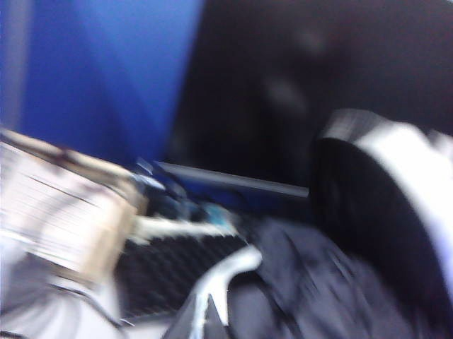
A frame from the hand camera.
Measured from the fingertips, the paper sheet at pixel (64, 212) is 37.6 cm away.
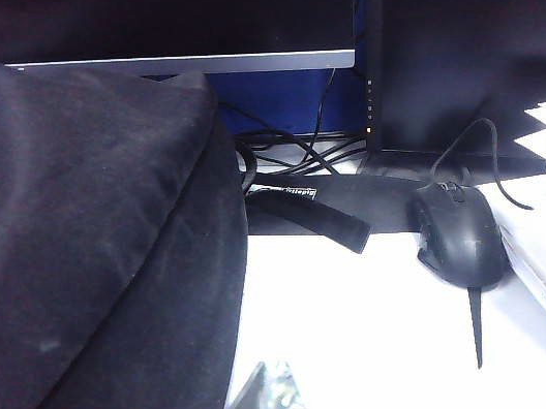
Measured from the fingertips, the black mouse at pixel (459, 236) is 28.5 cm away.
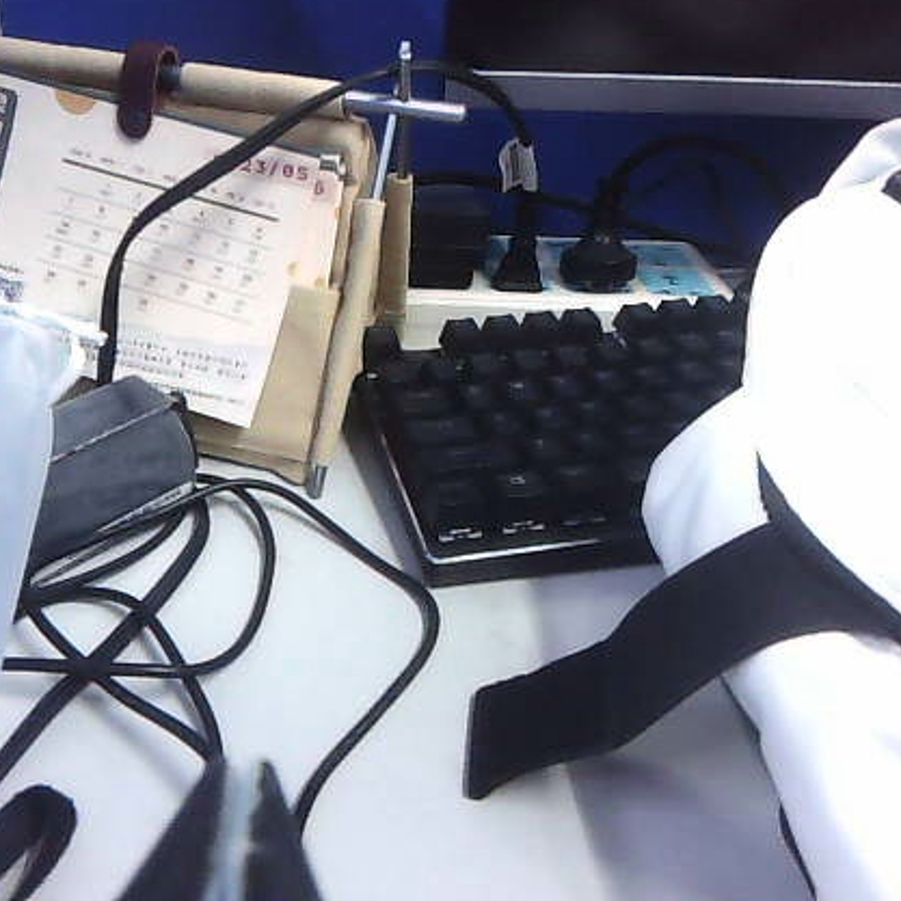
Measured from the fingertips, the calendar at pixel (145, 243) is 32.9 cm away.
